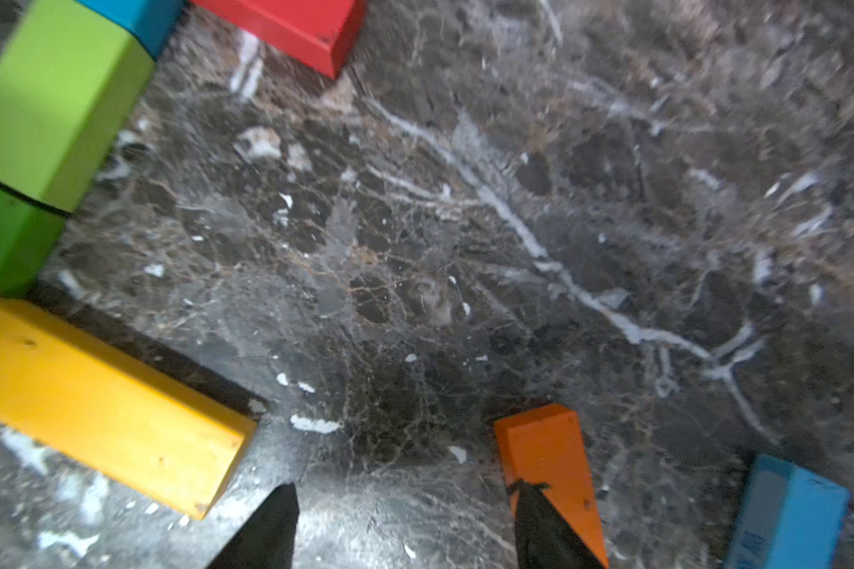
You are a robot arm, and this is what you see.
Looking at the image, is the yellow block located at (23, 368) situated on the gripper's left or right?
Left.

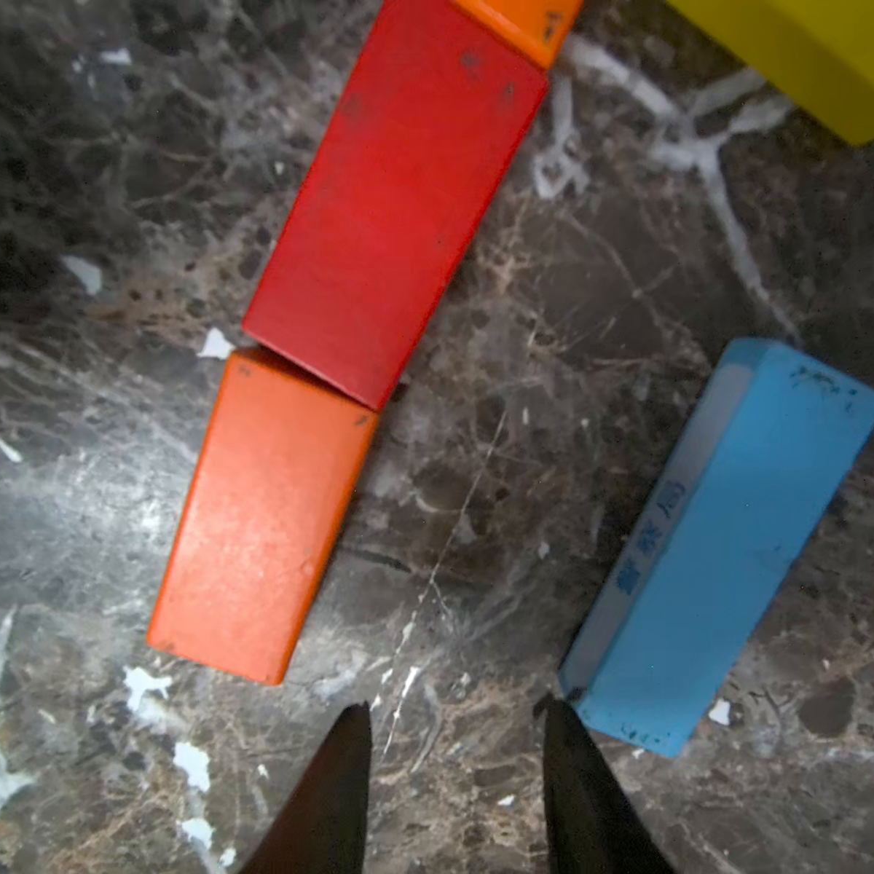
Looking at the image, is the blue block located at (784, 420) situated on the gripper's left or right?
Right.

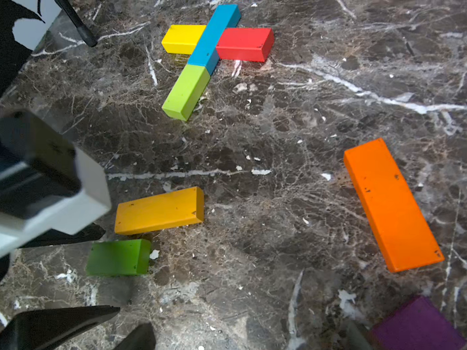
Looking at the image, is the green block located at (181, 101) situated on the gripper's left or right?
Left.

